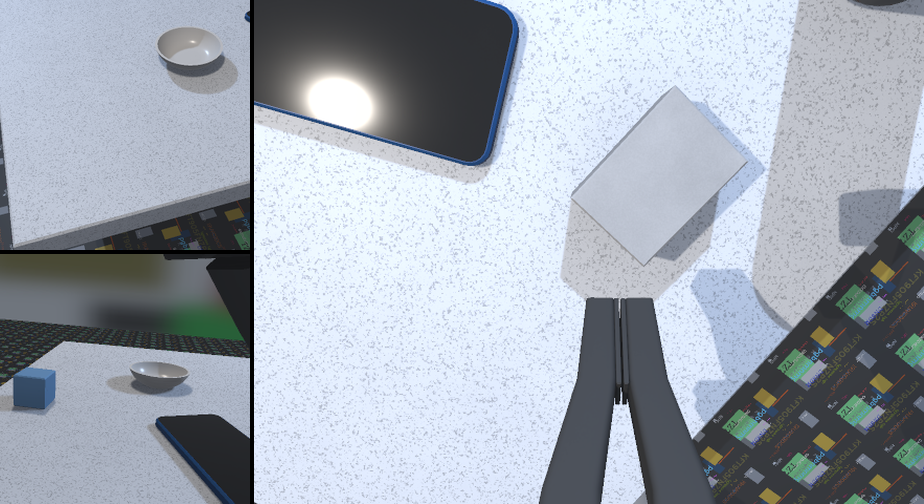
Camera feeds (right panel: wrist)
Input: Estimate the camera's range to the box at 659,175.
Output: Measured from the camera, the box at 659,175 is 19.0 cm away.
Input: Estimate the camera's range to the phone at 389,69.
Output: Measured from the camera, the phone at 389,69 is 20.3 cm away.
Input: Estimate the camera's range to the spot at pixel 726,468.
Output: Measured from the camera, the spot at pixel 726,468 is 99.6 cm away.
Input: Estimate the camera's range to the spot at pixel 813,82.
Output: Measured from the camera, the spot at pixel 813,82 is 21.5 cm away.
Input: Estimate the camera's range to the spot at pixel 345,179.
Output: Measured from the camera, the spot at pixel 345,179 is 22.2 cm away.
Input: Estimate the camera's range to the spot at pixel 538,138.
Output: Measured from the camera, the spot at pixel 538,138 is 21.9 cm away.
